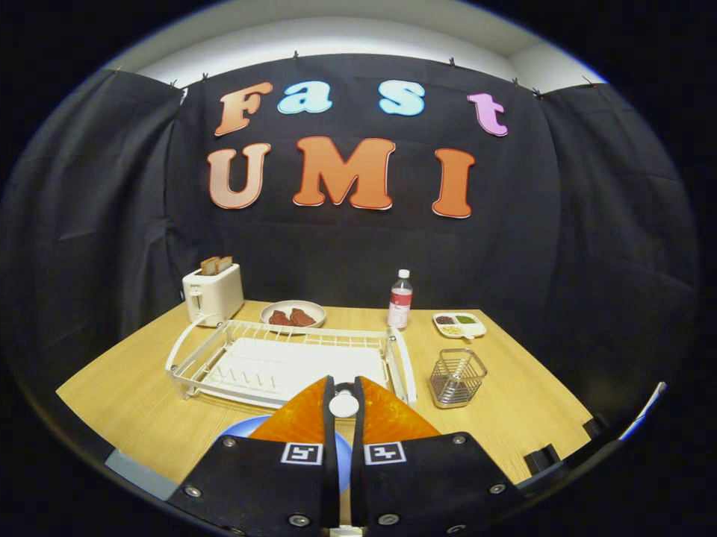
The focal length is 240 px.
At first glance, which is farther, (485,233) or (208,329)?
(485,233)

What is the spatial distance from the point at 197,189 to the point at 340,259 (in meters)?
0.700

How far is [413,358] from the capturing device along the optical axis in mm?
523

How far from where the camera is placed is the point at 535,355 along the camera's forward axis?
0.811 m

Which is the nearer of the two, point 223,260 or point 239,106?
point 223,260

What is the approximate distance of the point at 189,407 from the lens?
27.1cm

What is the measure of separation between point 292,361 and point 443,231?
69.8cm

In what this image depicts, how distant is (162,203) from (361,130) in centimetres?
88.1

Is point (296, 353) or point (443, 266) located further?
point (443, 266)

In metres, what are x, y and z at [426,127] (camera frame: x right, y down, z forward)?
(0.270, -0.614, 0.757)

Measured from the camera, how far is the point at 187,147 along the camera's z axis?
737 millimetres

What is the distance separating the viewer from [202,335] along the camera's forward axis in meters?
0.518

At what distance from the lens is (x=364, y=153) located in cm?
78.1

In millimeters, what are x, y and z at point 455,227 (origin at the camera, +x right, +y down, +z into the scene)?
(360, -174, 843)

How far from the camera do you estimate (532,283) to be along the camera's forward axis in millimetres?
822

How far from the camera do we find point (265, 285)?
2.948ft

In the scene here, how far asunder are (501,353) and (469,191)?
0.653 m
